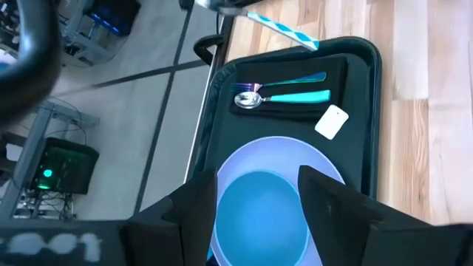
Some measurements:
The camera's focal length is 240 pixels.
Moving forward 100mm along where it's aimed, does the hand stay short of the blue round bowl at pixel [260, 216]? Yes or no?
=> Yes.
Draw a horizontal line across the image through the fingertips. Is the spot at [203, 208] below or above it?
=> Below.
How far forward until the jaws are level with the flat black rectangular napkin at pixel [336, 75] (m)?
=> Around 0.325m.
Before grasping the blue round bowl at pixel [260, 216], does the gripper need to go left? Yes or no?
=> No.
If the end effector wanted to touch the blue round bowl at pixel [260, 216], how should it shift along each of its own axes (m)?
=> Right 0.026m, then down 0.208m, then forward 0.233m.
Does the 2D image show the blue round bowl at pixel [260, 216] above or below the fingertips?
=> Below.
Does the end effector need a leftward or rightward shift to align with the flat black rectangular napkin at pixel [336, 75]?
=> Right.
